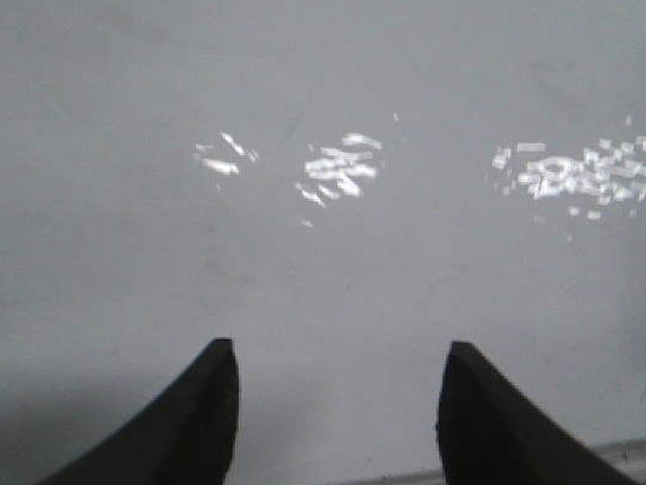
Between the spot at pixel (635, 367) and the spot at pixel (10, 297), the greater distance from the camera belongs to the spot at pixel (635, 367).
Measured from the camera, the spot at pixel (124, 154) is 21.1 cm away.
The depth at the spot at pixel (192, 64) is 21.0 cm.
From where the picture was taken, the spot at pixel (447, 129) is about 23.4 cm away.
Relative to the camera, the spot at pixel (445, 5) sits at a depth of 22.4 cm.
The Euclidean distance from the spot at pixel (124, 154) to the spot at pixel (192, 64) measures 3.9 cm.
The estimated depth of the spot at pixel (326, 175) from the camera is 22.7 cm.
